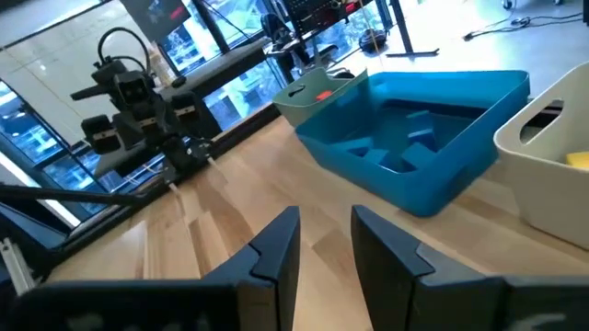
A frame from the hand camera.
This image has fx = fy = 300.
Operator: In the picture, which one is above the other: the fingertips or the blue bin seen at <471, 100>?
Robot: the blue bin seen at <471, 100>
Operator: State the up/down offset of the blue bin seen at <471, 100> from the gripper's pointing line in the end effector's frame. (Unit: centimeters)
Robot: 0.1 up
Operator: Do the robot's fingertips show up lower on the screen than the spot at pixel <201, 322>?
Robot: no
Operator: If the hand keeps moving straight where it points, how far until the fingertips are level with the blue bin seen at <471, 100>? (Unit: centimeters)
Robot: 29.4
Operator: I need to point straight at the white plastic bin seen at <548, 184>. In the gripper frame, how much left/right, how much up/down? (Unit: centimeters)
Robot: 15.8 to the right, then 2.6 down
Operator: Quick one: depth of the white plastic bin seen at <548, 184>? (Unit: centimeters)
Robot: 20.0
